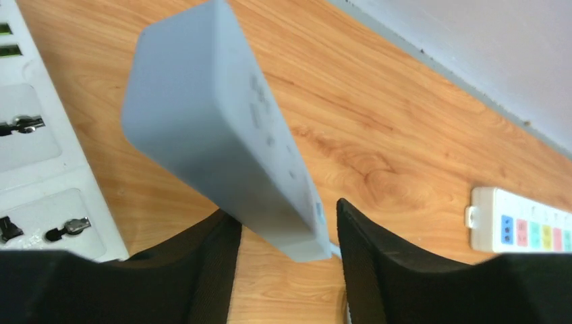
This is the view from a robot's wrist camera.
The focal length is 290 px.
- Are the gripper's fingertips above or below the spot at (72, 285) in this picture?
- In the picture, the gripper's fingertips are above the spot at (72, 285).
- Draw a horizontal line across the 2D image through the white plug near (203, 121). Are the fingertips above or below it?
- In the 2D image, the fingertips are below the white plug near (203, 121).
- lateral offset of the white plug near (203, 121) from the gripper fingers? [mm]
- It's 16 millimeters left.
